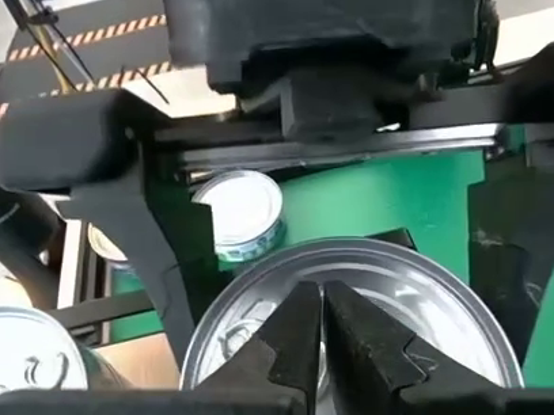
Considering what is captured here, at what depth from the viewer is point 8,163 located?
4.45 inches

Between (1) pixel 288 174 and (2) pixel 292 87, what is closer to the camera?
(2) pixel 292 87

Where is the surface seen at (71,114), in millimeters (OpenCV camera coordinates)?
(-49, -22, 106)

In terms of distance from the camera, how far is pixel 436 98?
0.397ft

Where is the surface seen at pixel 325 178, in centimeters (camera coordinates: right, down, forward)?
(4.9, -2.9, 44.6)

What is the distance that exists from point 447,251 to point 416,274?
0.272 meters

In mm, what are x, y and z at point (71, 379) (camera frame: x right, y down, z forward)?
(-63, 52, 132)

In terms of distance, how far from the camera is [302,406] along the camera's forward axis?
3.6cm

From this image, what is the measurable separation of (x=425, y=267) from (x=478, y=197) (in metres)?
0.035

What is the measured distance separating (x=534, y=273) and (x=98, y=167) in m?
0.118

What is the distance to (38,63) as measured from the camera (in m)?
2.363

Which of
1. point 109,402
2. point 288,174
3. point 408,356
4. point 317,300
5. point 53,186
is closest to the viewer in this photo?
point 109,402

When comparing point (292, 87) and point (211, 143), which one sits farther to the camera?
point (211, 143)

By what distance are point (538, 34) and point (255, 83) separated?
56.3cm

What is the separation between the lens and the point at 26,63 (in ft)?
7.819

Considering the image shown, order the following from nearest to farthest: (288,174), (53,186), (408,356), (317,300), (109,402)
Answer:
1. (109,402)
2. (408,356)
3. (317,300)
4. (53,186)
5. (288,174)

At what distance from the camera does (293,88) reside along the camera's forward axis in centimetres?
10.1

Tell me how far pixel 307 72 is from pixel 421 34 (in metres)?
0.037

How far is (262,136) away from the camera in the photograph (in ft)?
0.407

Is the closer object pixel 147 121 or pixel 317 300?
pixel 317 300

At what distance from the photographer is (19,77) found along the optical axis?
229.5cm

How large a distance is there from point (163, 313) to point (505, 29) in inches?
23.12

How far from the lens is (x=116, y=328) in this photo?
37.1cm
